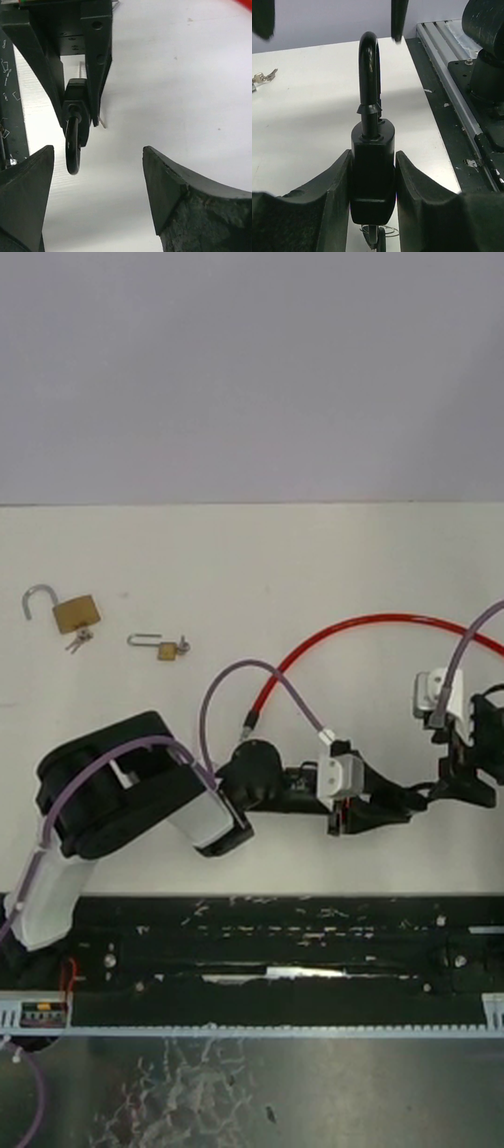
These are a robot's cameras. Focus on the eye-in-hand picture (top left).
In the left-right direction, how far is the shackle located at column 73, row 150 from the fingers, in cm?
2 cm left, more or less.
